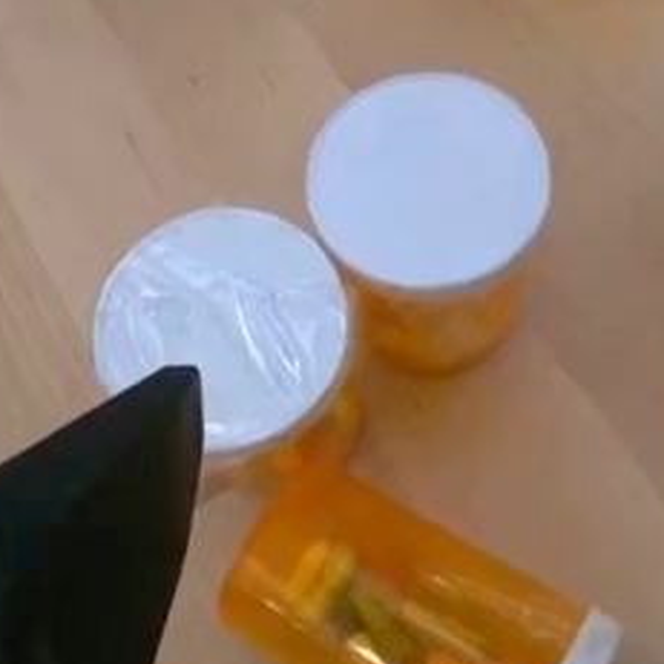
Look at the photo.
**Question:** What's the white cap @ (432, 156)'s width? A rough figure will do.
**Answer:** 4 cm

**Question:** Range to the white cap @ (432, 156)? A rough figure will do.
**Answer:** 17 cm

